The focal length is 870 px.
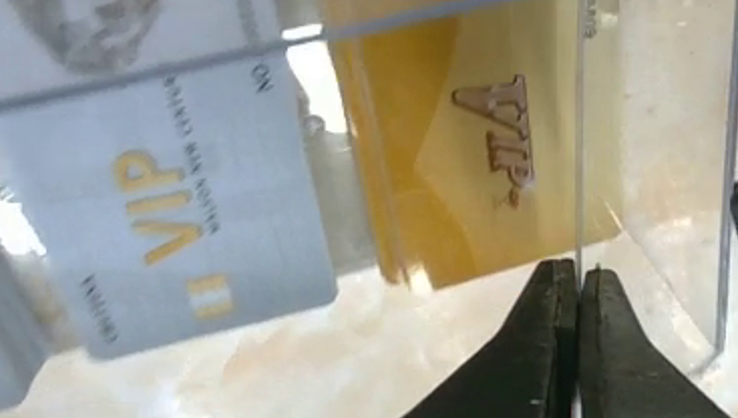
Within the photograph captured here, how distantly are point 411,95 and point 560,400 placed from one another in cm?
9.5

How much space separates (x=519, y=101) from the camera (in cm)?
18.1

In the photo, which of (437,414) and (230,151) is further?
(230,151)

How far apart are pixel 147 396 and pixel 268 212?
67 millimetres

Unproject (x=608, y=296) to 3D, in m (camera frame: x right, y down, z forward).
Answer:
(0.034, 0.013, 0.121)

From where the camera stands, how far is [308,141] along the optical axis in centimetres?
19.2

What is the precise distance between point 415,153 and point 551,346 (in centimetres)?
8.7

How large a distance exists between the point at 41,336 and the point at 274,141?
7.2 centimetres

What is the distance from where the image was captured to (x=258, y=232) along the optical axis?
0.200m

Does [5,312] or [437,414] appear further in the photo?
[5,312]

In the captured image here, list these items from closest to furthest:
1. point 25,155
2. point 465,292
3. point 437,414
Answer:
1. point 437,414
2. point 25,155
3. point 465,292

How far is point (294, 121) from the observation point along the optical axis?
0.611 ft

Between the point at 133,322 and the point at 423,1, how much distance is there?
0.319 ft

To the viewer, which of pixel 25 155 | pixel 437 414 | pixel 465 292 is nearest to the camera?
pixel 437 414

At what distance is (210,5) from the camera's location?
17.0 centimetres

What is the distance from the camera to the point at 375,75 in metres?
0.172

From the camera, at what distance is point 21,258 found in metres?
0.205

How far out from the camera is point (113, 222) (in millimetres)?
192

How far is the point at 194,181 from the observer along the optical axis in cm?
18.9

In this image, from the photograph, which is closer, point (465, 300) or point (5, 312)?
point (5, 312)

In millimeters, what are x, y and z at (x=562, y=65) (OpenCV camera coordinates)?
(40, -30, 177)

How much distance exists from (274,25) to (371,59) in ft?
0.064

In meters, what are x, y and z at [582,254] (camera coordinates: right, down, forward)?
(0.052, 0.011, 0.207)
